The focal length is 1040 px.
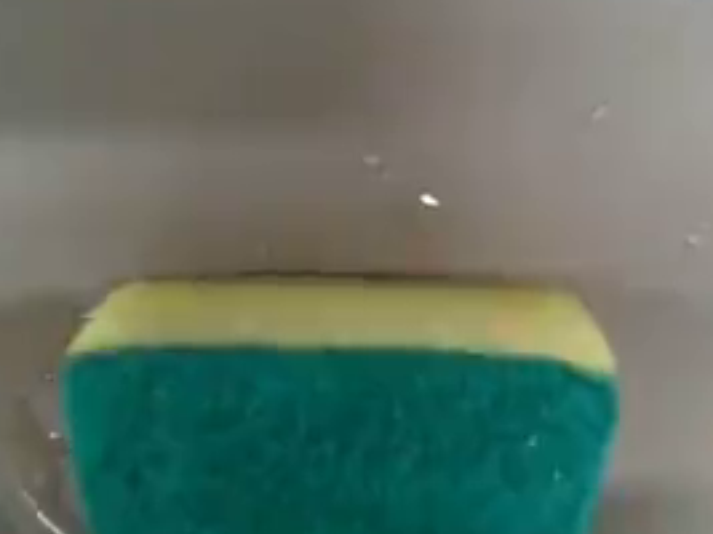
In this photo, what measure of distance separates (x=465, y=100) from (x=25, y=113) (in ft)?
0.194

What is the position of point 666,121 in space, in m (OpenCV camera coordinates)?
(0.043, -0.020, 0.142)

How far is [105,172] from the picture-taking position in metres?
0.144

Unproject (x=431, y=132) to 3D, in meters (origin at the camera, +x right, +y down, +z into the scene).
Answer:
(0.010, -0.019, 0.142)

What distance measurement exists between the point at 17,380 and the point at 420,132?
0.070 meters

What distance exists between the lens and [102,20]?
5.39 inches

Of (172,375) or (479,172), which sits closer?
(172,375)

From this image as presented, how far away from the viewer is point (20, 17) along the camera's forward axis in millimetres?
137

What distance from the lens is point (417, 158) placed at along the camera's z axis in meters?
0.144

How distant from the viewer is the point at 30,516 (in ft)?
0.534

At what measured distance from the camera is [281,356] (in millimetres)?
123

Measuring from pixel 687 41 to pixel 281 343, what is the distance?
0.068 meters

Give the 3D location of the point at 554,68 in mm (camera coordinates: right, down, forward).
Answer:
(27, -27, 139)

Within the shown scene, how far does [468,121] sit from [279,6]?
1.16 inches

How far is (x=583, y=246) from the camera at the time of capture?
0.148 metres

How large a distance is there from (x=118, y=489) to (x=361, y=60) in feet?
0.208

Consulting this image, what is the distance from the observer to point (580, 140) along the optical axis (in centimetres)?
14.3

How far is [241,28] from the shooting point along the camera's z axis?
0.137 meters
